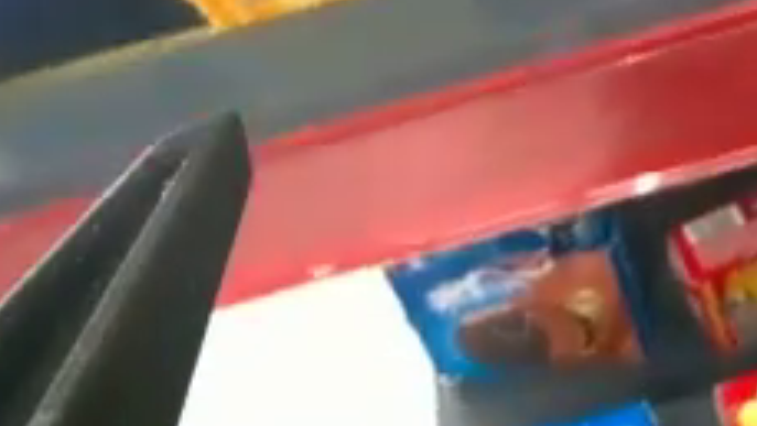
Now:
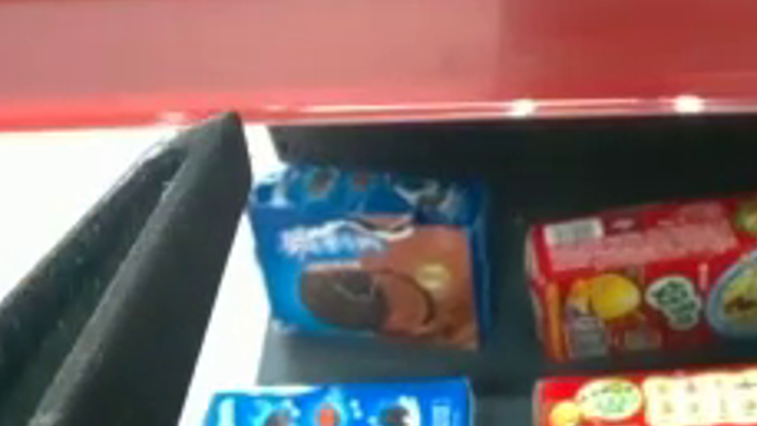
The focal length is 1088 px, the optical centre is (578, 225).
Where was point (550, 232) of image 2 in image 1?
[690, 231]
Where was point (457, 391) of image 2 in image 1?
[639, 418]
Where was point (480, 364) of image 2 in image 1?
[649, 372]
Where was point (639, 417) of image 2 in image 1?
out of view
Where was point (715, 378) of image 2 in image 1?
out of view
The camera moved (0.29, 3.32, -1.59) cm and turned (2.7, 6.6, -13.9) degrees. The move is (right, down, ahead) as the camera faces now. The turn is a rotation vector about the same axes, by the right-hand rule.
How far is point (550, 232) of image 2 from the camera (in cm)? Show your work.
In image 1: (690, 231)
Lens distortion: small
Corrected for the turn = (690, 231) rotated by (-2.7, -6.6, 13.9) degrees = (555, 293)
Disparity in y = 293 − 232 = 61 px
Pixels from centre = 293 − 225 = 68 px
Depth = (focal length × move down − pixels from centre × move ahead) / disparity = (1088 × 3.32 − 68 × (-1.59)) / 61 = (3612.16 − (-108.12)) / 61 = 3720.28 / 61 = 61.0 cm
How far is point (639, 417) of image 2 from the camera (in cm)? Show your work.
In image 1: out of view, so can't triangulate
Estimated depth ≈ 54.2 cm
